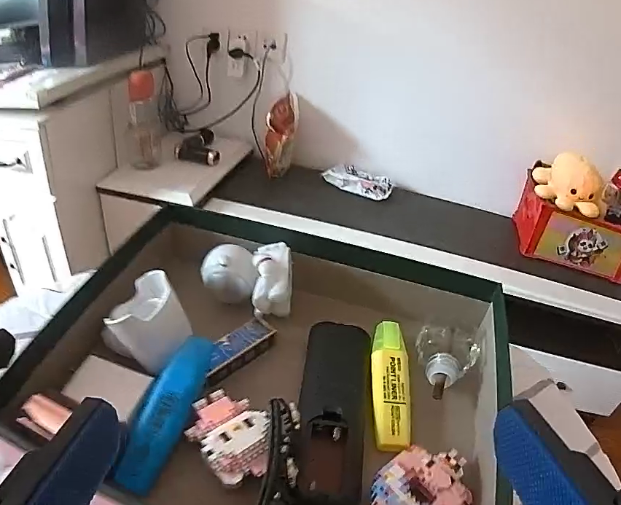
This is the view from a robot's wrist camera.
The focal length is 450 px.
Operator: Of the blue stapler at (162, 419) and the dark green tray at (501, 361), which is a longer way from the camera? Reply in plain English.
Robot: That's the dark green tray.
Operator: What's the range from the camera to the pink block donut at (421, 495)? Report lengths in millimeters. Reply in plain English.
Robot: About 214 mm from the camera.
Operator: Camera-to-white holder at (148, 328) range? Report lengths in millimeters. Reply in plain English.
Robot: Close to 261 mm.
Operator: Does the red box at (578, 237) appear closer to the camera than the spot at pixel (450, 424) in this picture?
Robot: No
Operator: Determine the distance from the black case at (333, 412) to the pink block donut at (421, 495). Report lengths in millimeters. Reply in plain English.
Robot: Roughly 75 mm in a straight line.
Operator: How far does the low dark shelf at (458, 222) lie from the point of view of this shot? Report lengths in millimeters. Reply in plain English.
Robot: Roughly 1163 mm.
